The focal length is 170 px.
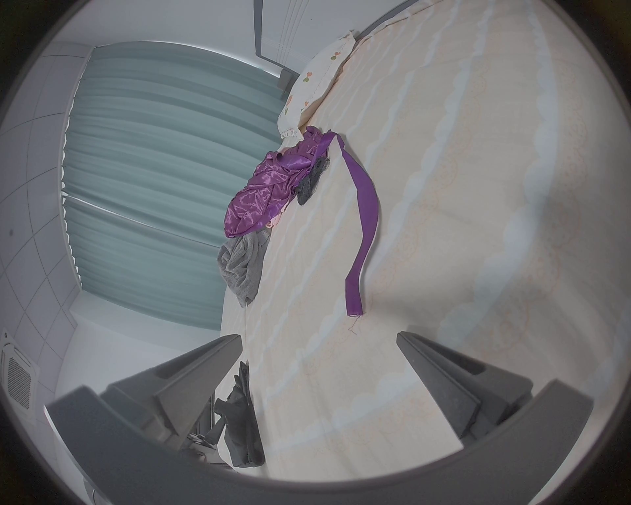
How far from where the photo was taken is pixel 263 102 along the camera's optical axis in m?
1.092

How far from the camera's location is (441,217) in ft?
0.296

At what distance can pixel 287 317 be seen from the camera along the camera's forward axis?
0.230 metres

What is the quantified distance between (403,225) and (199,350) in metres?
0.142

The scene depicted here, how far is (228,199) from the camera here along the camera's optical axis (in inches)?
57.26

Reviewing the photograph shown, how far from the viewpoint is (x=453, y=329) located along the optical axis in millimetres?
68

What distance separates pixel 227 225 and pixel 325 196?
1.091ft

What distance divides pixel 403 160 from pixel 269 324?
0.300m

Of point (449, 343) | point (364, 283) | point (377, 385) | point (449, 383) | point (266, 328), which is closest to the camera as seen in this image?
point (449, 383)

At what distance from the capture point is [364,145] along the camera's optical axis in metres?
0.175

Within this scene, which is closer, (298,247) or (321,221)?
(321,221)

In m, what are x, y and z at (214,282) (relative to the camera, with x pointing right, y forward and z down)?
(-1.257, 1.929, 0.368)

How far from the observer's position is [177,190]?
1.244m

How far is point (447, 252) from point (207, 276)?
226.8 cm

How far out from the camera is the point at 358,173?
169 millimetres

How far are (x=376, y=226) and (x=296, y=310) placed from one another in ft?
0.478

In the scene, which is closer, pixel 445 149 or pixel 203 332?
pixel 445 149

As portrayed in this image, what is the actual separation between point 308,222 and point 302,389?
0.221 m

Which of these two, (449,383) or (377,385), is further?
(377,385)

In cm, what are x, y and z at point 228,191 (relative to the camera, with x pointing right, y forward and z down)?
(-79.4, 142.1, -56.4)

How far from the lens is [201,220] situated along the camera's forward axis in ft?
4.852

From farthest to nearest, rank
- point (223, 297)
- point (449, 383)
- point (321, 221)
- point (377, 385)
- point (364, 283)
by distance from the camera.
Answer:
point (223, 297)
point (321, 221)
point (364, 283)
point (377, 385)
point (449, 383)

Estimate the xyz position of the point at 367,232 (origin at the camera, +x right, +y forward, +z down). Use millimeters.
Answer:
(43, 136, -17)
